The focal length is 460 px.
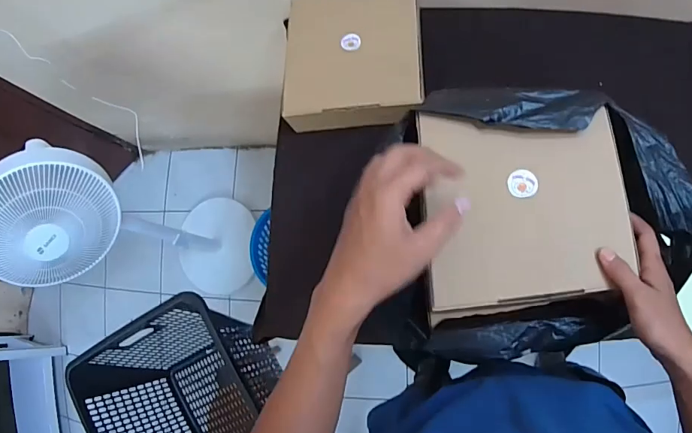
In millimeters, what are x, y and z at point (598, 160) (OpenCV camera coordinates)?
(248, -55, 407)

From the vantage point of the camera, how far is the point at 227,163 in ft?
5.10

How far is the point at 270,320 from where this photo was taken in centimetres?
69.1

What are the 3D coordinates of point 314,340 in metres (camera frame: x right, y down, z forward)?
(-0.027, 0.100, 0.365)

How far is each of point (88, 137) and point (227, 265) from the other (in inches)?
24.78

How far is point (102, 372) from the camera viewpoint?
31.90 inches

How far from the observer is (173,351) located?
0.94 meters

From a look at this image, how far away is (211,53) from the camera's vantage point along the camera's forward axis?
1036 millimetres

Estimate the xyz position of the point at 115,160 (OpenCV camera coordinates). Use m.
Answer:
(-0.843, -0.188, 1.515)

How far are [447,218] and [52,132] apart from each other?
1346 mm

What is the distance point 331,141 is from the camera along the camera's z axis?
677 mm

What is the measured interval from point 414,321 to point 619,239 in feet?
0.75

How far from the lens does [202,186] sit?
60.60 inches

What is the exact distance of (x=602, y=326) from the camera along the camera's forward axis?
0.42 meters

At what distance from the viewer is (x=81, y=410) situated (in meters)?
0.73
